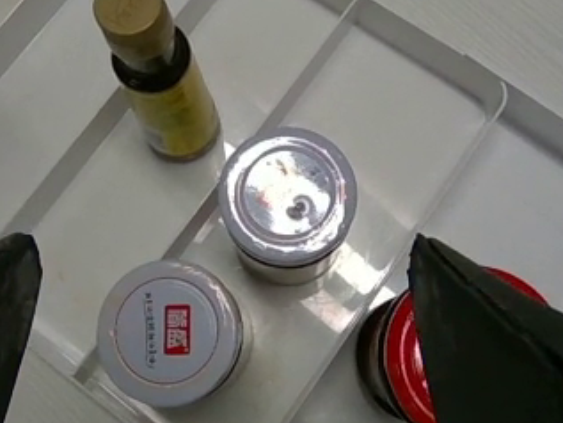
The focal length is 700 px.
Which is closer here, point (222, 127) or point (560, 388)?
point (560, 388)

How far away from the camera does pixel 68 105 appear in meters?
0.418

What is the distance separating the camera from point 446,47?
1.276 ft

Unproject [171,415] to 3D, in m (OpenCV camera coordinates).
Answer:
(-0.060, 0.110, 0.380)

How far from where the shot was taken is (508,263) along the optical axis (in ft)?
1.304

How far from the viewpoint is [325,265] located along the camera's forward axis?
0.374 m

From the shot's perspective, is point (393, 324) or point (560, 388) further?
point (393, 324)

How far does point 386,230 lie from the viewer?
399mm

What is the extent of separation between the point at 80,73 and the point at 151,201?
9.5 cm

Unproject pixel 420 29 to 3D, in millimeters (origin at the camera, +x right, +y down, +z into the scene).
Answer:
(78, -103, 390)

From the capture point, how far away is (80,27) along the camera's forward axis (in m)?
0.429

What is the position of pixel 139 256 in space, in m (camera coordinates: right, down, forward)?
(-0.081, 0.026, 0.397)

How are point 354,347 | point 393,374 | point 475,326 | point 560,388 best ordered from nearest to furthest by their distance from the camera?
point 560,388 < point 475,326 < point 393,374 < point 354,347

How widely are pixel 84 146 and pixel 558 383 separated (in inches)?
13.96

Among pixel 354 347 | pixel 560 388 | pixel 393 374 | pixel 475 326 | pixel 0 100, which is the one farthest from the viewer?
pixel 0 100

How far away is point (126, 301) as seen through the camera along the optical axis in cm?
29.8

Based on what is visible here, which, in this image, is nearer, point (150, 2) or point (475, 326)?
point (475, 326)

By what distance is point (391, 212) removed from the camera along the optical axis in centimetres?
40.1

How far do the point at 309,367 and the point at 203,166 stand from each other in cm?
12.9

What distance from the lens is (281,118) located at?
413 millimetres

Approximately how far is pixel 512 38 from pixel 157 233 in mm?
246

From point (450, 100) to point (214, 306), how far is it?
0.204 meters

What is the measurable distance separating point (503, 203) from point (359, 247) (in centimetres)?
8.7
